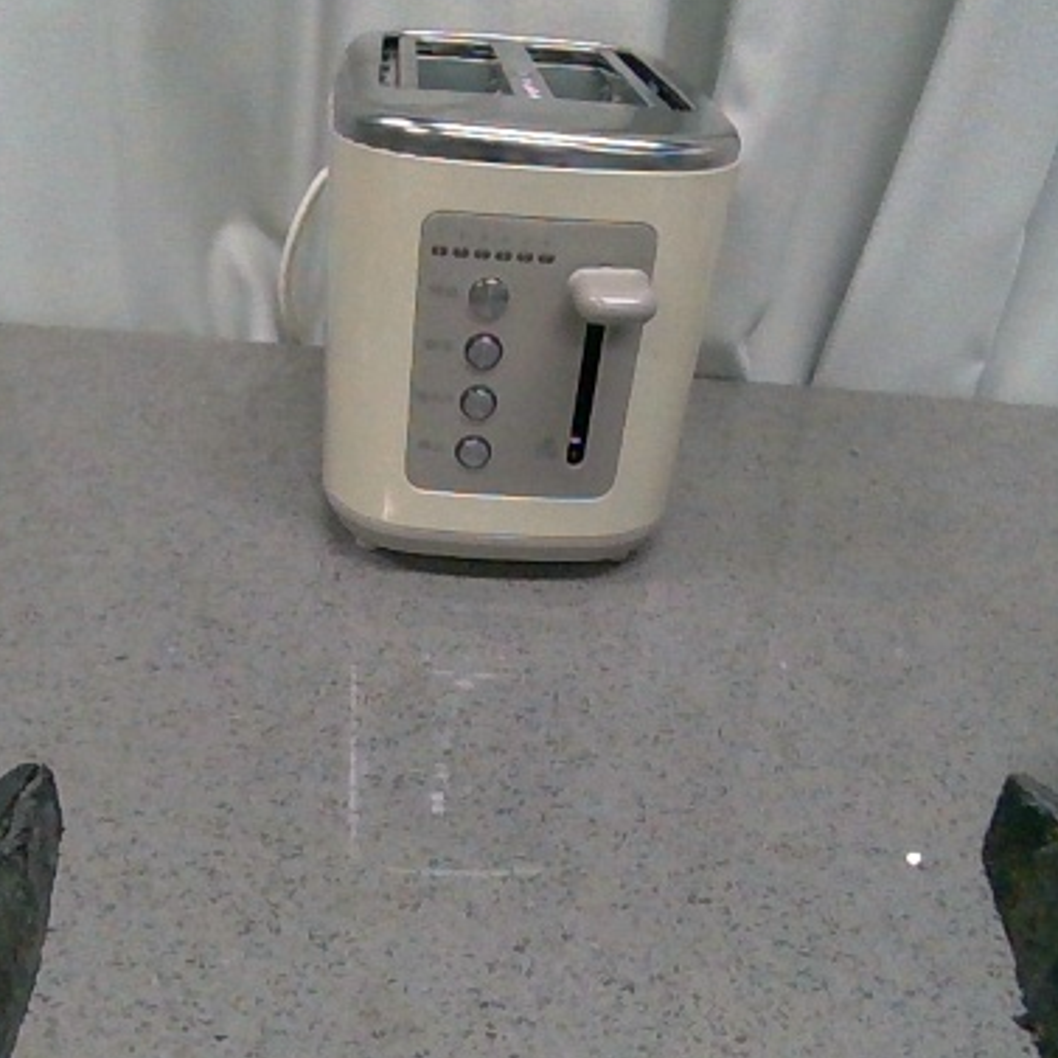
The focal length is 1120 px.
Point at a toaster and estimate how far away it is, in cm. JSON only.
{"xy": [531, 189], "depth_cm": 39.2}
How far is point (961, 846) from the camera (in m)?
0.370
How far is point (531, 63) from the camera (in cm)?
50.9
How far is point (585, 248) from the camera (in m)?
0.402
